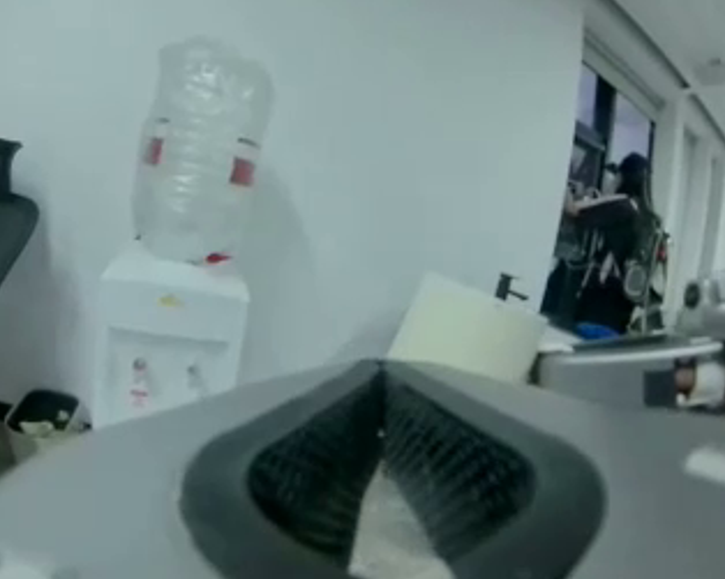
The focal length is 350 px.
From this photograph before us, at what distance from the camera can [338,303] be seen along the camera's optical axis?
1253 mm

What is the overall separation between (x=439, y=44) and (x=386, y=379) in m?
1.42

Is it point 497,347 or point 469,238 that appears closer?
point 497,347

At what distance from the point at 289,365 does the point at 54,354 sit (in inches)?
30.68

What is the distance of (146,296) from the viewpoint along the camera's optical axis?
1.961 ft

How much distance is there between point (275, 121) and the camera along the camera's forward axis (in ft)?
3.21

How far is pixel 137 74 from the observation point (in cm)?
77.7

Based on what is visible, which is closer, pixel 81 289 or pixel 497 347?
pixel 497 347

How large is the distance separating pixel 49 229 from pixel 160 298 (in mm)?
602

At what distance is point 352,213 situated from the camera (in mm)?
1173

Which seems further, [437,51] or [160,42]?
[437,51]

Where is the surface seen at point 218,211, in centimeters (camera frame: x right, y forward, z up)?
(-29.5, 66.4, 15.0)

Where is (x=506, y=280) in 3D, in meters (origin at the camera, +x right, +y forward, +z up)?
(0.574, 1.352, 0.021)

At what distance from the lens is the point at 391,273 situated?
4.284 feet

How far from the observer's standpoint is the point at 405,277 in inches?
52.70

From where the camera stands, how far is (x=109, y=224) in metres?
0.89

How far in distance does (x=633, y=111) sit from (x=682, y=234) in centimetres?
147.2

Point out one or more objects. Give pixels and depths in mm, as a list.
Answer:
- cup (472,326): 195 mm
